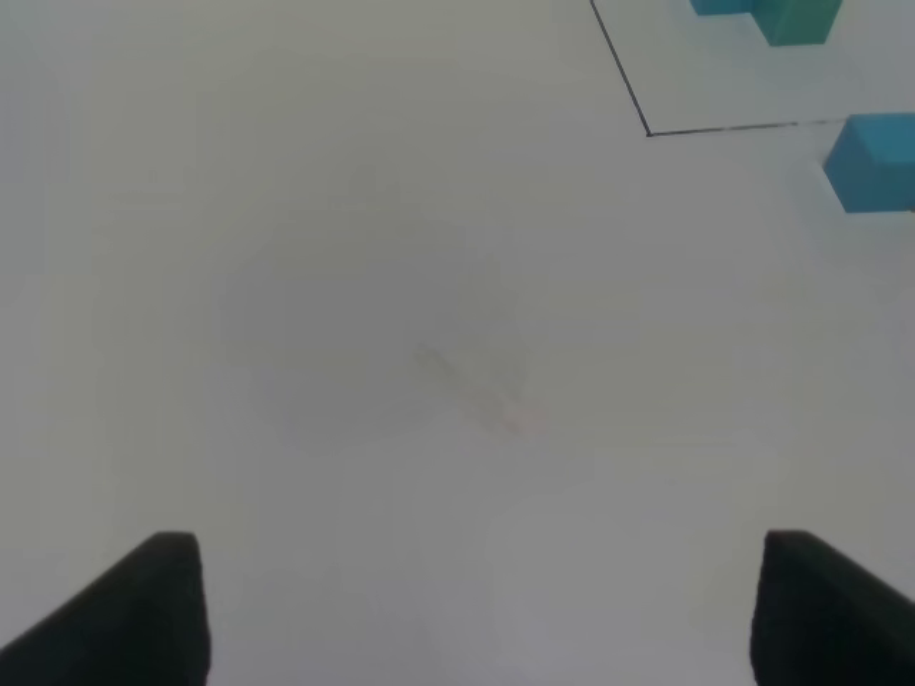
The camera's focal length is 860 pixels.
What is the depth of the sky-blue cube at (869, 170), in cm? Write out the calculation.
Real span ≈ 5.5 cm
Edge pixels: (869, 115), (869, 212)
Span in pixels = 212 - 115 = 97 px
Depth = focal length × real span / span in pixels = 860 × 5.5 / 97 = 48.8 cm
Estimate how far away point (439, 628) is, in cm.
34.3
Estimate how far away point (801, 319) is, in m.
0.46
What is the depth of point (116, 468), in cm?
37.0
